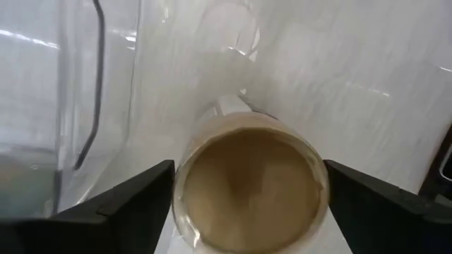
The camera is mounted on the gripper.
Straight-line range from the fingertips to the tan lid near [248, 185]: 18 millimeters.
